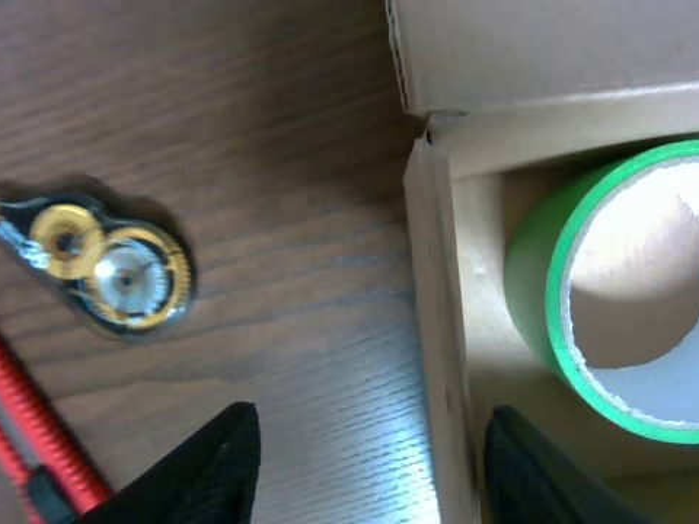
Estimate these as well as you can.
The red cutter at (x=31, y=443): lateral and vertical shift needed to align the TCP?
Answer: left 13.9 centimeters, down 8.1 centimeters
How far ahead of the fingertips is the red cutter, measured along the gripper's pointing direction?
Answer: about 6.9 centimeters
